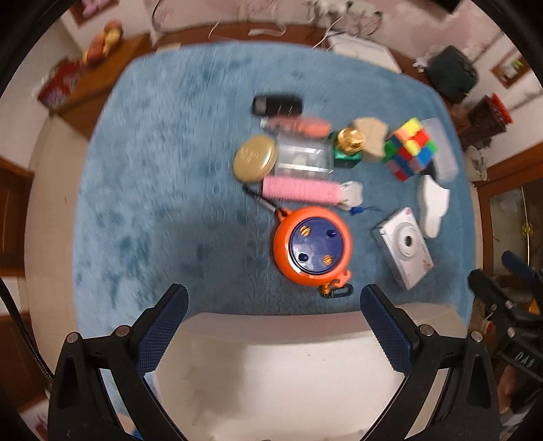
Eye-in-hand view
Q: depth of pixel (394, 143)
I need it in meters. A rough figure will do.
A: 0.20 m from the camera.
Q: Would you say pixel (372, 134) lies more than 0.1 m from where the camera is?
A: Yes.
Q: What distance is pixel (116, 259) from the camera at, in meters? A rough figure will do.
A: Pixel (116, 259) sits about 0.20 m away.
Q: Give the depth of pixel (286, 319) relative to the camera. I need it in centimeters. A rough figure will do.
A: It's roughly 19 cm from the lens.
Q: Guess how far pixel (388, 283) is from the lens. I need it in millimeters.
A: Somewhere near 219 mm.
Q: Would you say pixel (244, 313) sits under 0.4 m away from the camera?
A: Yes.
